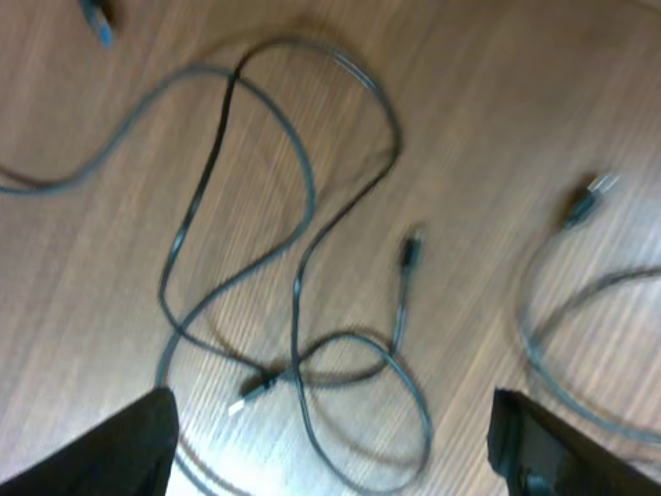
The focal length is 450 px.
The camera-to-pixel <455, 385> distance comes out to 258 mm.
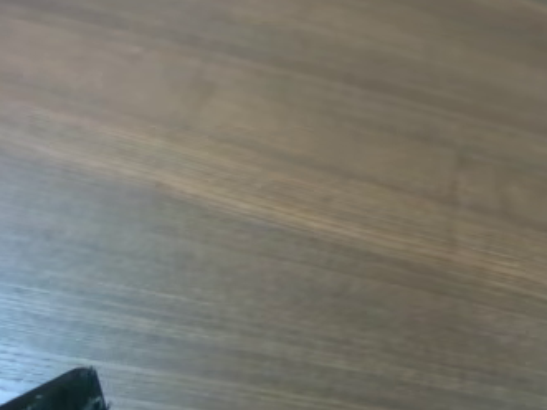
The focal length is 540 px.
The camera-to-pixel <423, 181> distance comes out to 324 mm.
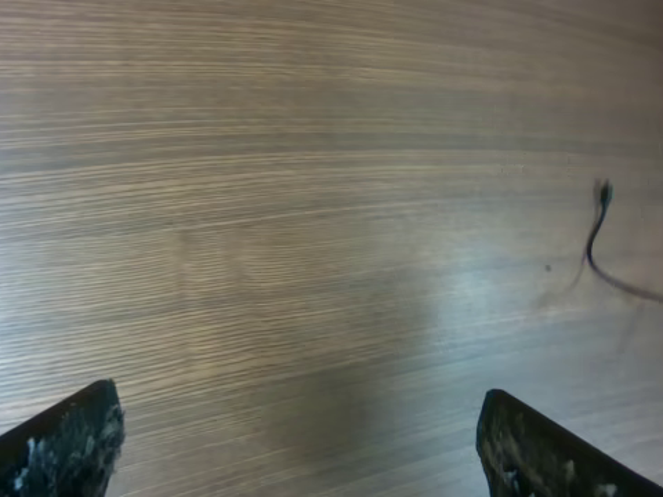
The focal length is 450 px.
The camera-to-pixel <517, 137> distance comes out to 403 mm.
